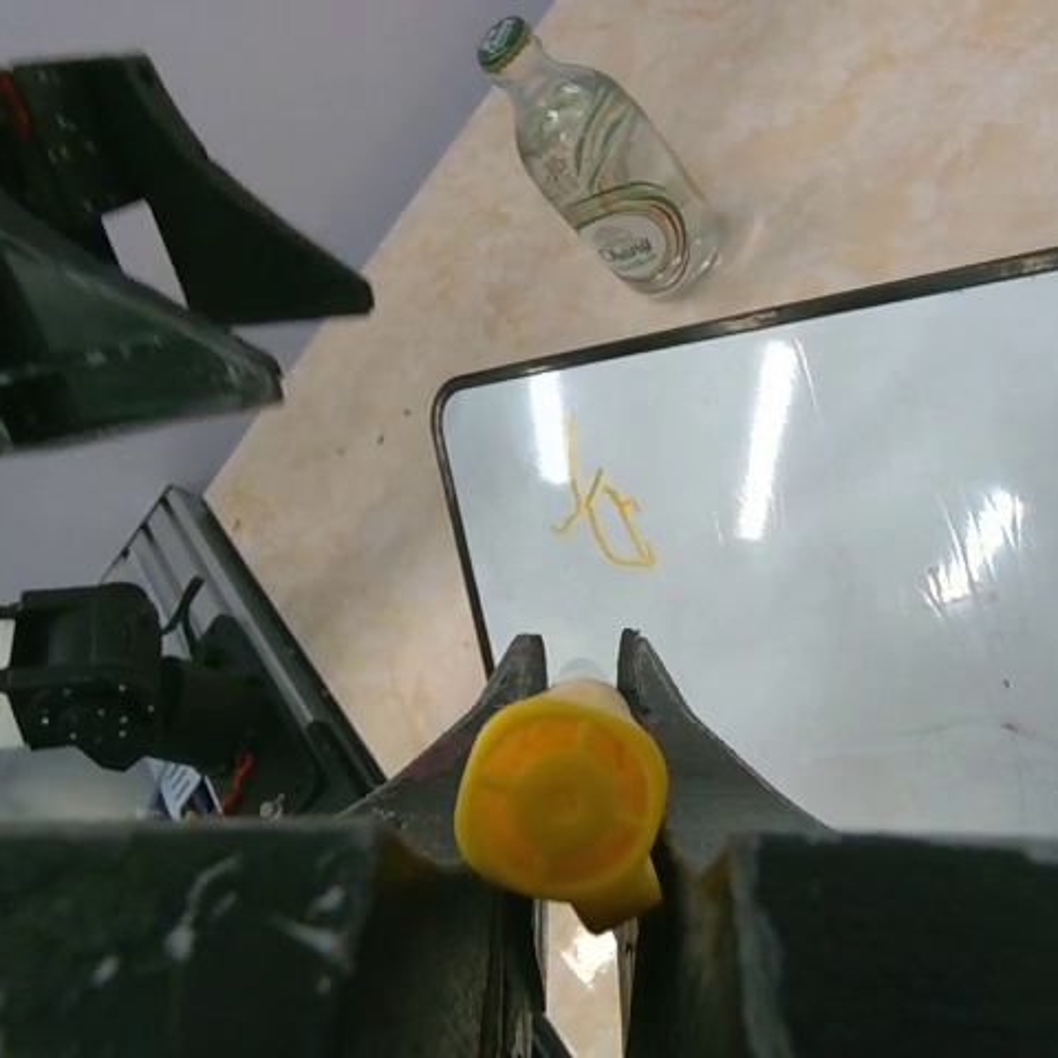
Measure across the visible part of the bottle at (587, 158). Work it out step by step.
True size ≈ 6.3 cm
Edges: (542, 192), (645, 116)
Apparent size = √((645 - 542)² + (192 - 116)²) = 128 px
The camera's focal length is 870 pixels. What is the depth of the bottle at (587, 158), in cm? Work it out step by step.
Depth = focal length · true size / apparent size = 870 · 6.3 / 128 = 42.8 cm
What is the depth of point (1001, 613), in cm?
25.8
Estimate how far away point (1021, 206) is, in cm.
39.7
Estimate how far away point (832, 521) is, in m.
0.28
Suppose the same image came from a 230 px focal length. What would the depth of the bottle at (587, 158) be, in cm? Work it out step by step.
Depth = focal length · true size / apparent size = 230 · 6.3 / 128 = 11.3 cm
